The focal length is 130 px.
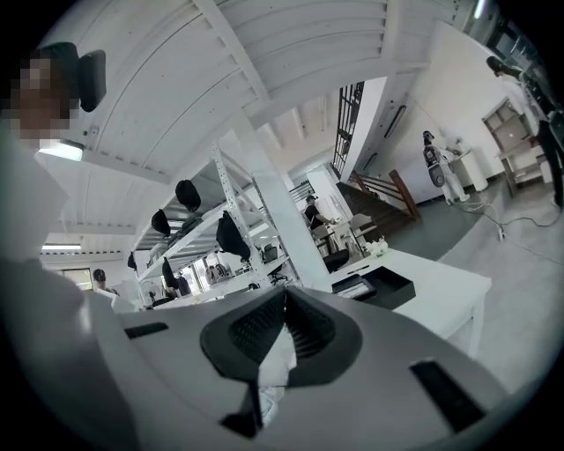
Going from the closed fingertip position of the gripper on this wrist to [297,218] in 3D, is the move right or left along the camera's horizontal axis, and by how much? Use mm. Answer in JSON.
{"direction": "right", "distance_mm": 96}

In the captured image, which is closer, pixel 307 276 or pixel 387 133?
pixel 307 276

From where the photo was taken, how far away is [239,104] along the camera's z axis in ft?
4.22

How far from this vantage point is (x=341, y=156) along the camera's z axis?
16.438 ft

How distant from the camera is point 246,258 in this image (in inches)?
25.96

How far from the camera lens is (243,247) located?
627mm

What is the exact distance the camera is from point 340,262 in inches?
52.15

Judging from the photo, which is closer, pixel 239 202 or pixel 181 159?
pixel 239 202

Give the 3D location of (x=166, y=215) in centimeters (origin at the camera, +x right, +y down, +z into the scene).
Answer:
(-120.2, -7.6, 105.4)

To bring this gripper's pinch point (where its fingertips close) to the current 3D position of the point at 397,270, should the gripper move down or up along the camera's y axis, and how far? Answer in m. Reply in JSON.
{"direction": "down", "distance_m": 0.167}

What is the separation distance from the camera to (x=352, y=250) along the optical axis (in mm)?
2932

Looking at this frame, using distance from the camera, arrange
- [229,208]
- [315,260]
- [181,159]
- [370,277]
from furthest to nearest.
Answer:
[181,159], [315,260], [229,208], [370,277]

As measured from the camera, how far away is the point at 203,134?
1.43 meters

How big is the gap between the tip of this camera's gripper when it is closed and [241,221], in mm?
631

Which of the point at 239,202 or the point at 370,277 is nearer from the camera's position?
the point at 370,277

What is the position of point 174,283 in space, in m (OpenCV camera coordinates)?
(-0.875, 0.473, 0.804)

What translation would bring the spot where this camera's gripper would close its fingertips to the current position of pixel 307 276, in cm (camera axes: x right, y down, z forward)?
(18.0, 37.5, 90.6)

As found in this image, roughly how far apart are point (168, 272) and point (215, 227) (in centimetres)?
56.2

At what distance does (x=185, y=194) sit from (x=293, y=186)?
21.418 feet

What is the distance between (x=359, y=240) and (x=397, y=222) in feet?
4.26

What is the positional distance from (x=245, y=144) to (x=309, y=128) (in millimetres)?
5976

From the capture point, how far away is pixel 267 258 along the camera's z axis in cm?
377.0

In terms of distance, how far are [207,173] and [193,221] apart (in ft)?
1.41

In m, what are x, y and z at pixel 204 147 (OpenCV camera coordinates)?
(-1.104, -1.024, 1.484)

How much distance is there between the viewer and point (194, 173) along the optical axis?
82.7 cm

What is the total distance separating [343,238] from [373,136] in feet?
9.48

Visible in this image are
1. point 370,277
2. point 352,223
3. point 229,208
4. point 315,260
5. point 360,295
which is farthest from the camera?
point 352,223
